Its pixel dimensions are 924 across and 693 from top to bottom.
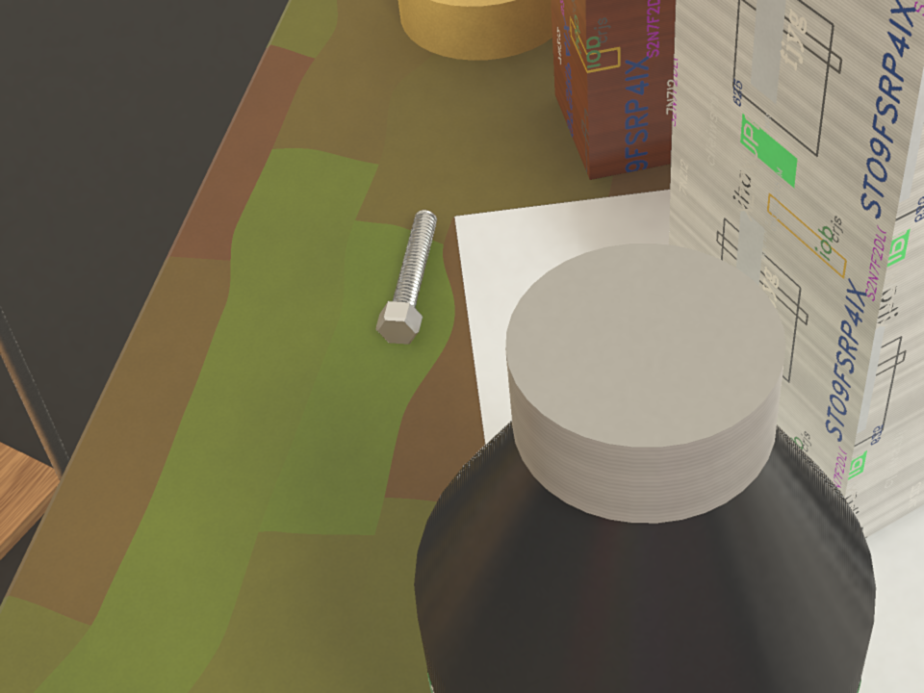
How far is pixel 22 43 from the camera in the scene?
207.2cm

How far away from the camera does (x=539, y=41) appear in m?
0.437

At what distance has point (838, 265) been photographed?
25.7 cm

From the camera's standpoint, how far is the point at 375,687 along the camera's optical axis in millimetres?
295

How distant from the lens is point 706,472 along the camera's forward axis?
0.152m

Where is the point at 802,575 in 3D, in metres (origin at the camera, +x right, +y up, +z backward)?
(0.040, -0.027, -0.170)

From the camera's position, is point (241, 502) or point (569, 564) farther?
point (241, 502)

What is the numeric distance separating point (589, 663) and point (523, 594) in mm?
11

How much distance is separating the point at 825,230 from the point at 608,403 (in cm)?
11.8

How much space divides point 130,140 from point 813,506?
181.4cm

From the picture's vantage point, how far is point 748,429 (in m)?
0.151

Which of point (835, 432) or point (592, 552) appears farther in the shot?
point (835, 432)

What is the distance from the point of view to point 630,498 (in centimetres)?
15.4

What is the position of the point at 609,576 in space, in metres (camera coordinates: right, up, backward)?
(0.016, -0.026, -0.163)

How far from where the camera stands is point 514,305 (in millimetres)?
364

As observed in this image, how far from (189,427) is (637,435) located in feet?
0.706

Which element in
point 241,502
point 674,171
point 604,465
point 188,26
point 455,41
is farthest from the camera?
point 188,26
